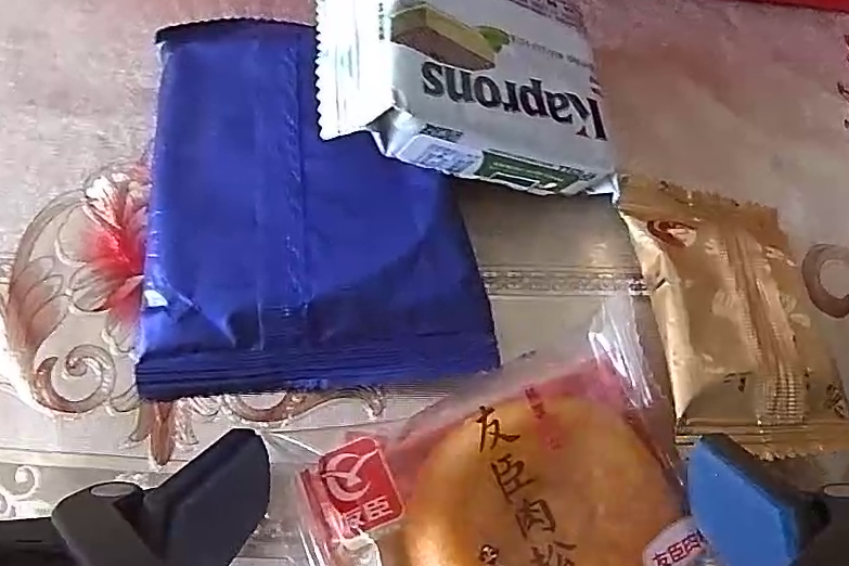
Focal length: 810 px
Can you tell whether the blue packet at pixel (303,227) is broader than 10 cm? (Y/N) N
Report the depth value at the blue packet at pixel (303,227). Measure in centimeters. That's 17.6 cm.
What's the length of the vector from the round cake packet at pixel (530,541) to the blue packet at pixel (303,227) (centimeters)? Just about 8.4 cm.
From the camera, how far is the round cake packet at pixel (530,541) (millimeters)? 141 mm or so.
